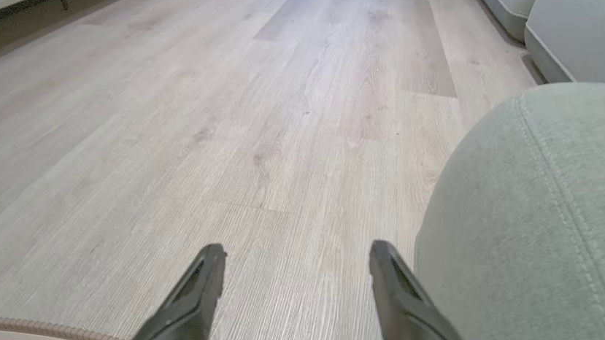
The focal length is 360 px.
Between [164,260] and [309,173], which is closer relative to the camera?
[164,260]

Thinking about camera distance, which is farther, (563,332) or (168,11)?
(168,11)

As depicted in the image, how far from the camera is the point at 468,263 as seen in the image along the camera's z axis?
0.905 ft

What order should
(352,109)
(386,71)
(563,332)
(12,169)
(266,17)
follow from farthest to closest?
(266,17)
(386,71)
(352,109)
(12,169)
(563,332)

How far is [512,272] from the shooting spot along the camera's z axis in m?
0.220

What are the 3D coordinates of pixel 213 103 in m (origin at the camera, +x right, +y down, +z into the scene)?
(-0.248, -0.181, 1.021)

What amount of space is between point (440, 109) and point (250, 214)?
67.4 cm

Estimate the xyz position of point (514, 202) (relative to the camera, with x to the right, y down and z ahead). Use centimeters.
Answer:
(14.7, 2.3, 25.3)

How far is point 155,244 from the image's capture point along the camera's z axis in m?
0.613

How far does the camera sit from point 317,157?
2.763 feet

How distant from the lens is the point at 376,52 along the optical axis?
1.407m

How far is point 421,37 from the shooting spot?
1550 millimetres

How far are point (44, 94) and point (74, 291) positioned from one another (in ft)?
2.446

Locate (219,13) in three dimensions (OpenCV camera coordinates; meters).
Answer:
(-0.381, -0.713, 1.701)

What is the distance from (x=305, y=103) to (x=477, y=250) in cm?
82.7

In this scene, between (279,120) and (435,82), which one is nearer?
(279,120)

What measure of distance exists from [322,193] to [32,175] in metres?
0.610

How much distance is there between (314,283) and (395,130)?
0.523 meters

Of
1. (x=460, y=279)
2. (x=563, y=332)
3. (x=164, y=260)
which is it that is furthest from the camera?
(x=164, y=260)

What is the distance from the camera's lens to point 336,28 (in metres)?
1.603

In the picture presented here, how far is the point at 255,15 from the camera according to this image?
66.48 inches

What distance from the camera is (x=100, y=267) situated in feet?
1.867

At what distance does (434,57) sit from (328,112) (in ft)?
1.995
